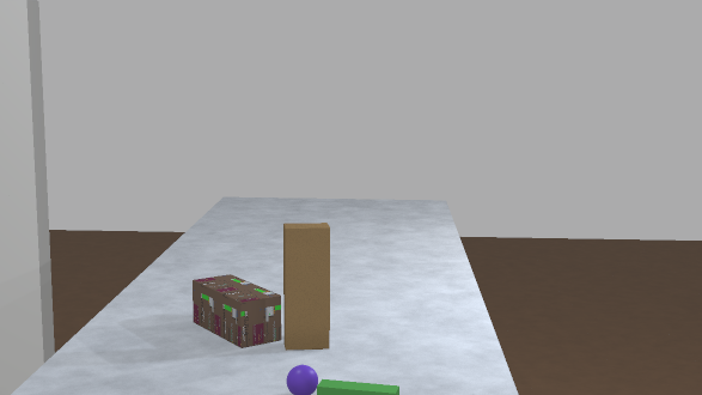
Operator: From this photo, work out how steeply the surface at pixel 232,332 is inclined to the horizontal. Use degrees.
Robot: about 90°
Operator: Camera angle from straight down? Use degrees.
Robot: about 81°
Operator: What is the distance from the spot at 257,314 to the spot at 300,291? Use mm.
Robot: about 78mm
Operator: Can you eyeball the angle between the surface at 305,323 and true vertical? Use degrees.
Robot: about 0°
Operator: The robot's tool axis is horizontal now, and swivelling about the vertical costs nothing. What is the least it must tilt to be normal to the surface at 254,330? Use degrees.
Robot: about 0°
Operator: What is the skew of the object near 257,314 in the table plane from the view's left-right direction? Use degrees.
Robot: about 55°
